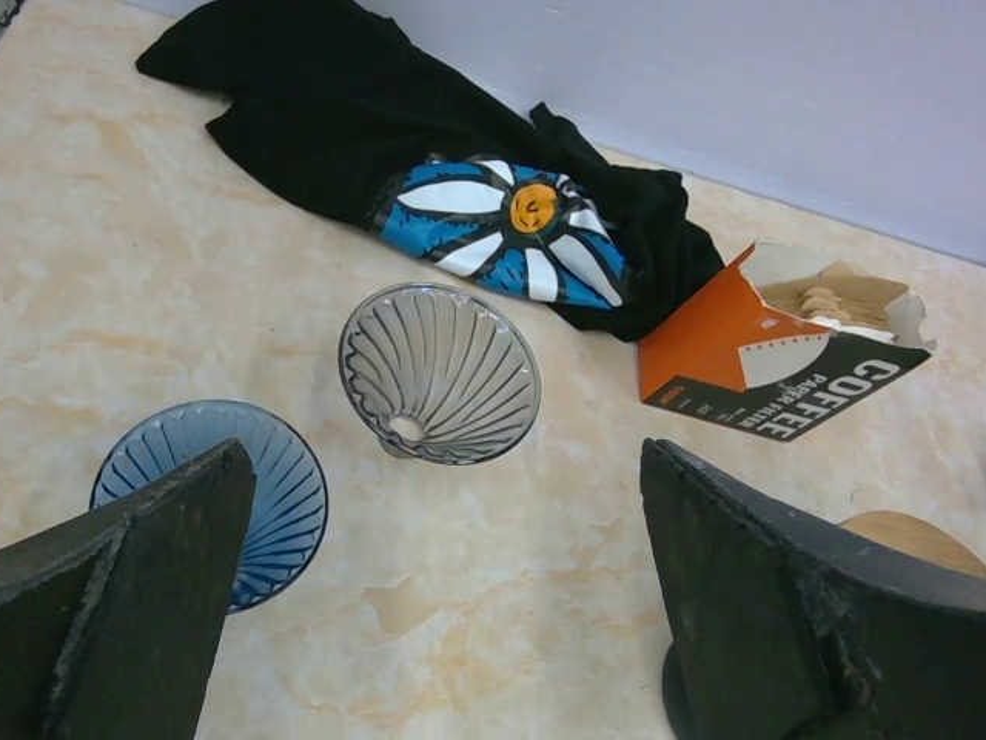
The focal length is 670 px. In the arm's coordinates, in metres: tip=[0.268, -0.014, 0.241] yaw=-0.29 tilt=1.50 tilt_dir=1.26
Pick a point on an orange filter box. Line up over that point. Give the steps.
Orange filter box: at (791, 338)
Going straight down, the gripper lands at: (309, 670)
Offset right in the picture ≈ 0.260 m
Offset up in the picture ≈ 0.184 m
Picture right, in the arm's axes = (cos(yaw), sin(yaw)) = (cos(-0.29), sin(-0.29)) = (0.958, -0.286)
Picture up, in the arm's axes = (-sin(yaw), cos(yaw)) = (0.286, 0.958)
Move = offset right × picture right + offset up × picture up = 0.260 × (0.958, -0.286) + 0.184 × (0.286, 0.958) = (0.302, 0.102) m
New position = tip + move = (0.268, -0.014) + (0.302, 0.102) = (0.570, 0.088) m
Length of the move = √(0.302² + 0.102²) = 0.319 m
Lined up before the move (within 0.02 m)? 0.319 ≥ 0.02, so no
